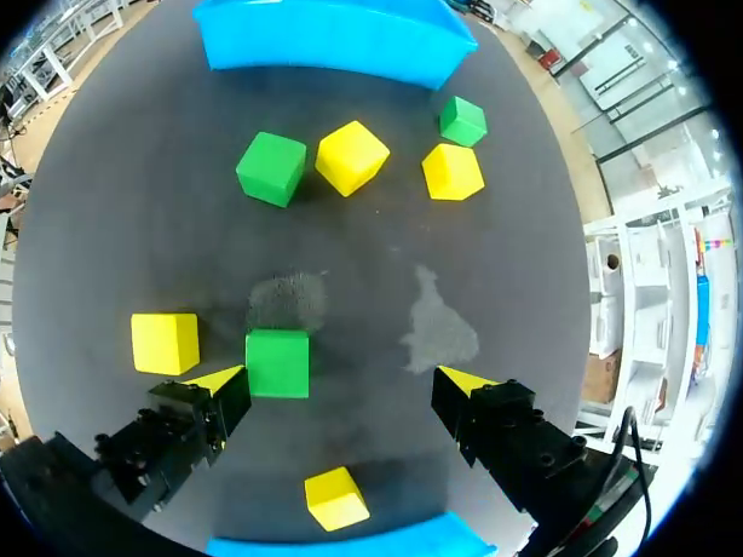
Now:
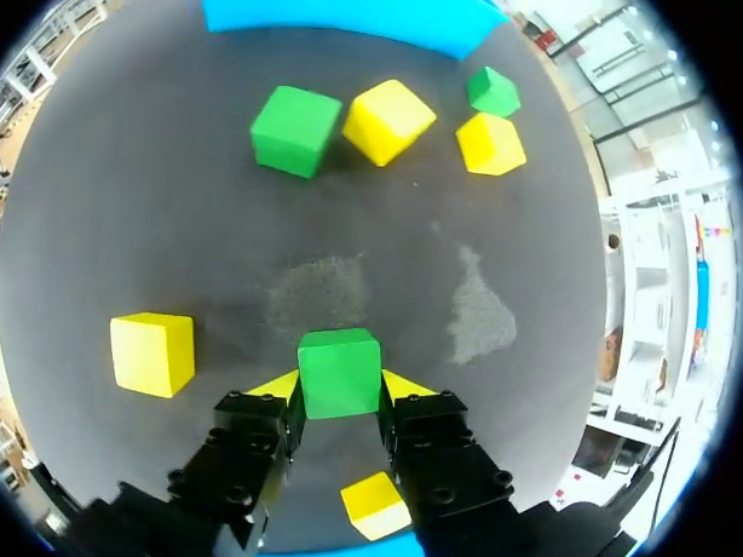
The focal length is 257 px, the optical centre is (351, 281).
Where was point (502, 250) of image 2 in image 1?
[462, 269]
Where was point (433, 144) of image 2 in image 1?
[397, 174]
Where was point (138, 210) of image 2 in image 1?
[147, 227]
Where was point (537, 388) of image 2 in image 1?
hidden
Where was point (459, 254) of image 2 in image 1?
[415, 273]
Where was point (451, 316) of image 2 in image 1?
[408, 329]
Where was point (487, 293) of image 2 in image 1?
[444, 308]
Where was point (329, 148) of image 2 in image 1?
[302, 181]
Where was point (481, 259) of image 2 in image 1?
[437, 277]
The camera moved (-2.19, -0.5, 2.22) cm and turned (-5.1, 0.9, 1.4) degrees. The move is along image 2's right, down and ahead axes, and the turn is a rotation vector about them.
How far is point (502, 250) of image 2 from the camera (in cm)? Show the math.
Same point in image 1: (462, 269)
Lens distortion: too large to triangulate
Depth ≈ 13.7 cm
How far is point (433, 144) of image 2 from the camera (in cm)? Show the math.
Same point in image 1: (397, 174)
Lens distortion: too large to triangulate
Depth ≈ 13.0 cm
